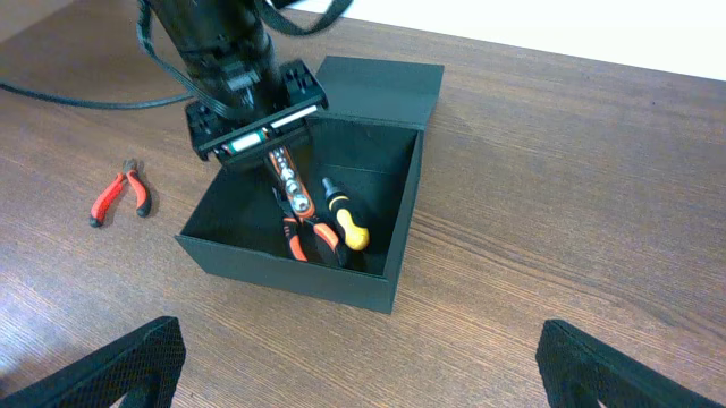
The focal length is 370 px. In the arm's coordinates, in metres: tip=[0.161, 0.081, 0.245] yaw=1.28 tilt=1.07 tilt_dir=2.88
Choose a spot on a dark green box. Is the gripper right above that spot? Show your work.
Dark green box: pixel (364, 149)
Going straight down, the gripper lands: below the picture
Error right in the picture: about -0.010 m
Error up in the picture: about 0.288 m
Picture right, in the arm's axes = (cos(yaw), sin(yaw)) = (cos(1.28), sin(1.28)) = (0.287, 0.958)
Picture up, in the arm's axes = (-sin(yaw), cos(yaw)) = (-0.958, 0.287)
Move = error right * picture right + error up * picture up = -0.010 * (0.287, 0.958) + 0.288 * (-0.958, 0.287) = (-0.279, 0.073) m
New position = tip + move = (0.161, 0.081) + (-0.279, 0.073) = (-0.118, 0.154) m
Distance to move = sqrt((-0.279)^2 + 0.073^2) = 0.288 m
Lined up (within 0.02 m)? 0.288 >= 0.02, so no
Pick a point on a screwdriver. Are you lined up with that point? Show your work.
Screwdriver: pixel (352, 228)
Going straight down, the gripper lands: below the picture
Error right in the picture: about -0.024 m
Error up in the picture: about 0.183 m
Picture right, in the arm's axes = (cos(yaw), sin(yaw)) = (cos(1.28), sin(1.28)) = (0.287, 0.958)
Picture up, in the arm's axes = (-sin(yaw), cos(yaw)) = (-0.958, 0.287)
Move = error right * picture right + error up * picture up = -0.024 * (0.287, 0.958) + 0.183 * (-0.958, 0.287) = (-0.182, 0.030) m
New position = tip + move = (0.161, 0.081) + (-0.182, 0.030) = (-0.021, 0.111) m
Distance to move = sqrt((-0.182)^2 + 0.030^2) = 0.184 m
Lined up (within 0.02 m)? 0.184 >= 0.02, so no
